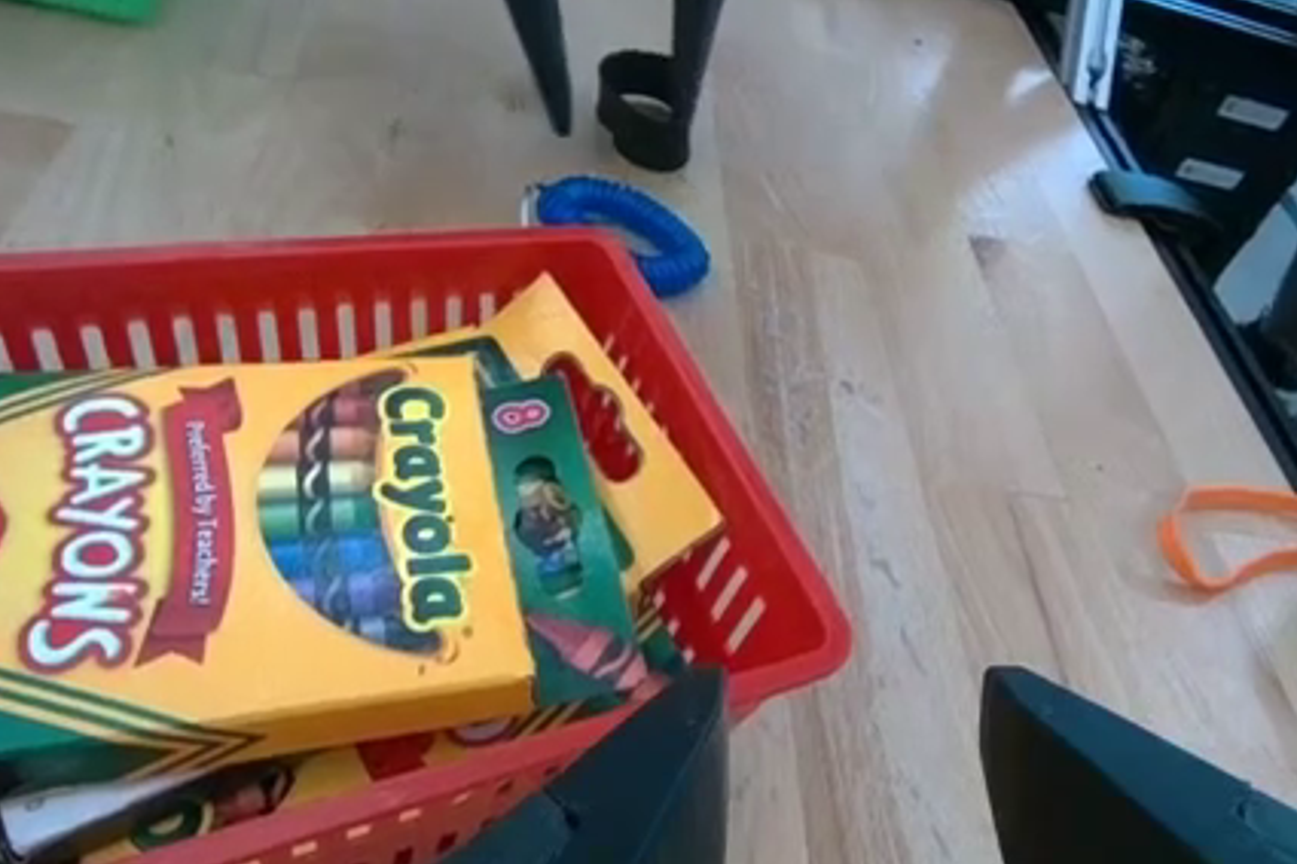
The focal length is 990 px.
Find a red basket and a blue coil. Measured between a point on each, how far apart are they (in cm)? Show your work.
Red basket: pixel (282, 300), depth ≈ 18.3 cm
Blue coil: pixel (587, 199), depth ≈ 29.9 cm
Gap across the image ≈ 6.7 cm
Depth gap = 29.9 - 18.3 = 11.6 cm
Total distance = √(gap across the image² + depth gap²) = √(6.7² + 11.6²) = 13.4 cm
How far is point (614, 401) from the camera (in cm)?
18.9
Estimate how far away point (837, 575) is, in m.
0.243
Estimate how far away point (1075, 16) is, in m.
0.490
